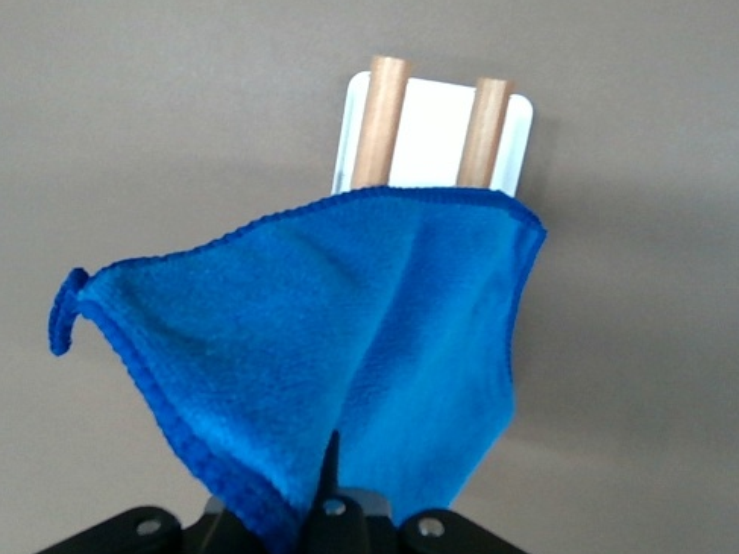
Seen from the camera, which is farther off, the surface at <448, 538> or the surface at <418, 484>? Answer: surface at <418, 484>
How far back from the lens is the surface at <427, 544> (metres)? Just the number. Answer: 0.107
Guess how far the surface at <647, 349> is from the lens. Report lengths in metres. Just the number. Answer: 0.364
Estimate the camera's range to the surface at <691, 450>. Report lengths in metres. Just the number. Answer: 0.375
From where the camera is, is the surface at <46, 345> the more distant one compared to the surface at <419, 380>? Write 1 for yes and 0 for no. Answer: 1
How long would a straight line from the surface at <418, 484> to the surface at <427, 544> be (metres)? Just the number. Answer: 0.122
